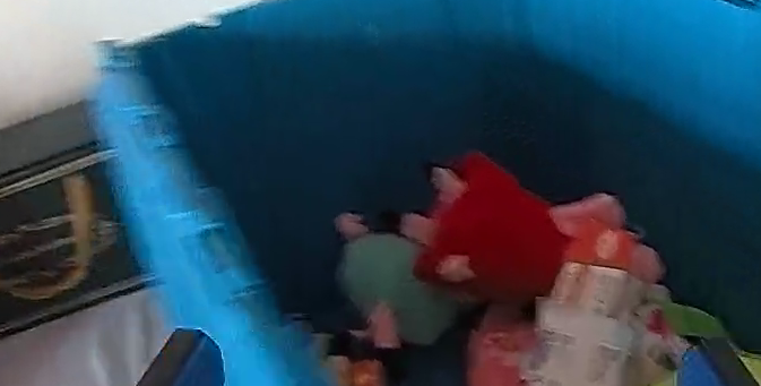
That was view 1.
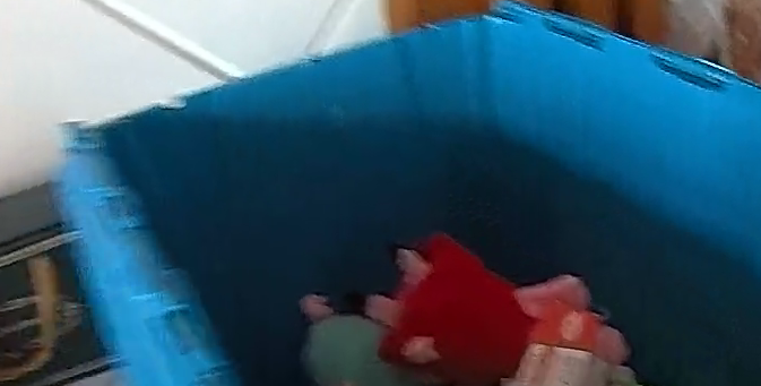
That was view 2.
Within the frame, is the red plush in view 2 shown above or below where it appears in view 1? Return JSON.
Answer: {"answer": "below"}
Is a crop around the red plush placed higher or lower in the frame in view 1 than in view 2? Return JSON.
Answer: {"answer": "higher"}
